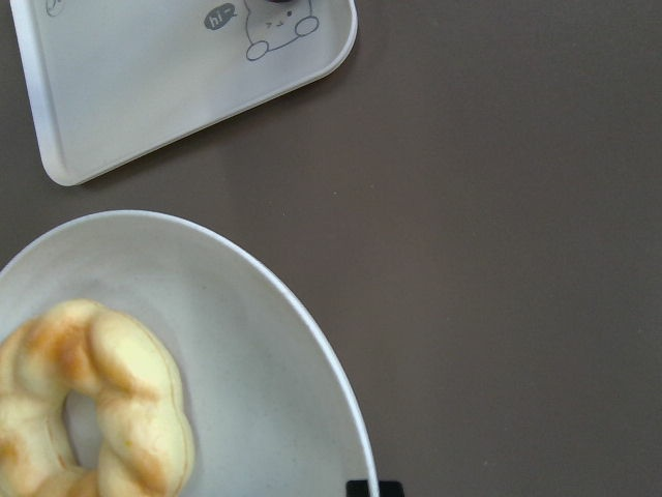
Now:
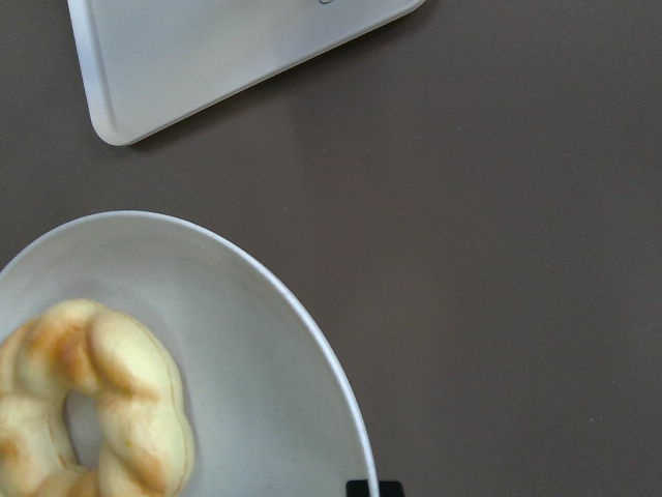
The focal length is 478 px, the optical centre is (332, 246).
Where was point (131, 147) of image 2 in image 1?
[82, 187]
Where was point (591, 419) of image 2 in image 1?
[486, 466]
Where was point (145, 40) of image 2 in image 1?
[92, 85]
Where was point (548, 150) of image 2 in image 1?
[451, 213]
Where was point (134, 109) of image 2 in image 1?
[83, 151]
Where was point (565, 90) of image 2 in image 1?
[467, 157]
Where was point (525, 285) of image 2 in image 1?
[431, 338]
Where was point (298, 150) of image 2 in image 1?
[231, 199]
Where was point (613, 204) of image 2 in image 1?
[508, 268]
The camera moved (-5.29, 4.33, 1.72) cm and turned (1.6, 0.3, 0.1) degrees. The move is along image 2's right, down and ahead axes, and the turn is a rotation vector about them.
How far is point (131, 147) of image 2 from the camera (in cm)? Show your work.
Match in image 1: (82, 187)
Lens distortion: small
With the camera's turn undone = (82, 187) rotated by (-1.6, -0.3, -0.1) degrees = (79, 201)
Parallax in y = 201 − 147 = 54 px
Pixels from centre = 201 − 246 = -45 px
Depth = (focal length × move down − pixels from centre × move ahead) / parallax = (478 × 4.33 − (-45) × 1.72) / 54 = (2069.74 − (-77.4)) / 54 = 2147.14 / 54 = 39.8 cm
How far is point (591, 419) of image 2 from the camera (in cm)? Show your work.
Match in image 1: (486, 466)
Lens distortion: small
With the camera's turn undone = (486, 466) rotated by (-1.6, -0.3, -0.1) degrees = (486, 482)
Parallax in x = 486 − 591 = -105 px
Pixels from centre = 486 − 332 = 154 px
Depth = (focal length × move right − pixels from centre × move ahead) / parallax = (478 × (-5.29) − 154 × 1.72) / (-105) = (-2528.62 − 264.88) / (-105) = -2793.5 / (-105) = 26.6 cm
